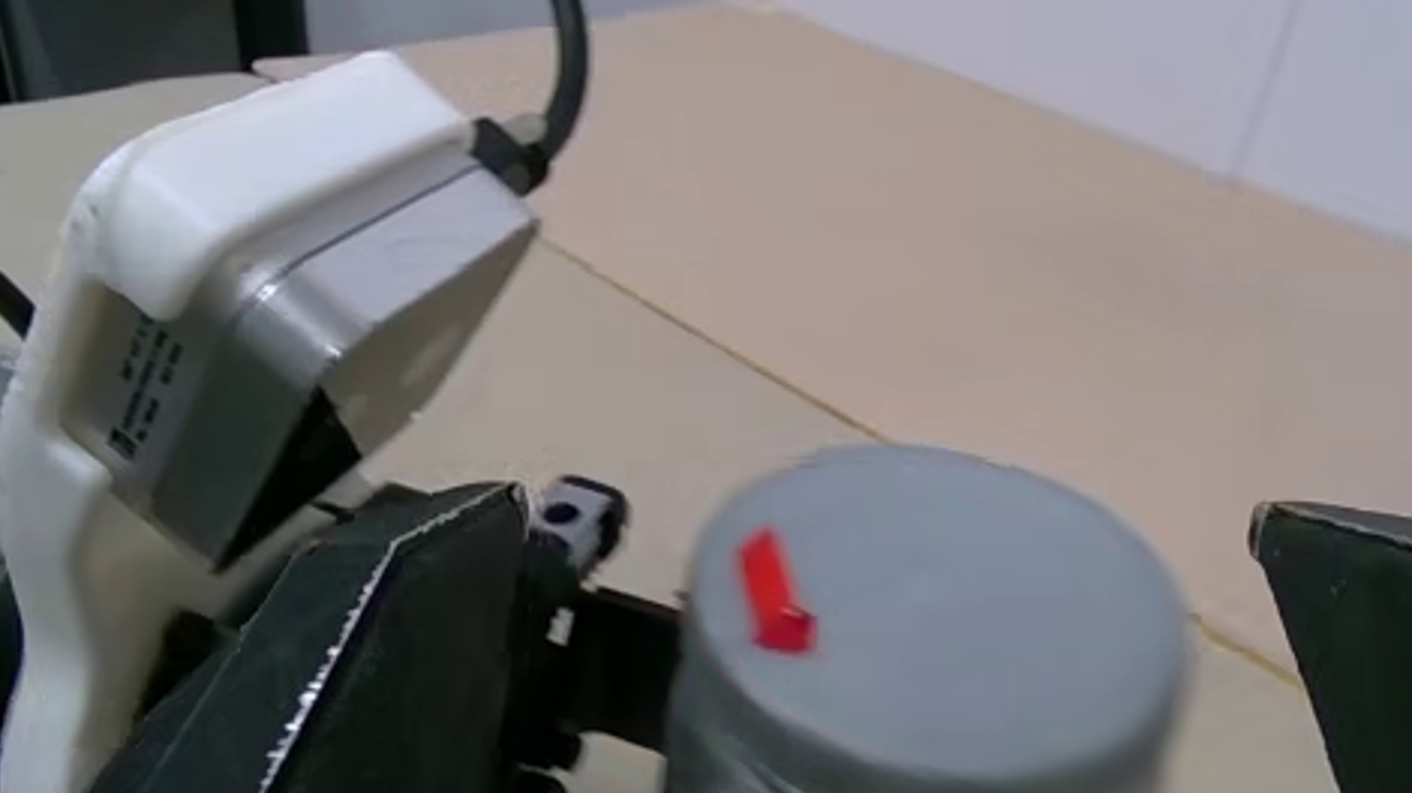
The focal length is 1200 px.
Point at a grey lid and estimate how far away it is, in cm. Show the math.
Pixel: (920, 710)
Edge pixels: (689, 611), (1181, 673)
Size in pixels = sqrt((1181 - 689)**2 + (673 - 611)**2) = 496 px
True size ~ 5.8 cm
Distance from the camera = focal length * true size / size in pixels = 1200 * 5.8 / 496 = 14.0 cm
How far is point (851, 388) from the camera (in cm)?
41.2
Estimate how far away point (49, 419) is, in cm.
12.3
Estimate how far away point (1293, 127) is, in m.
0.655
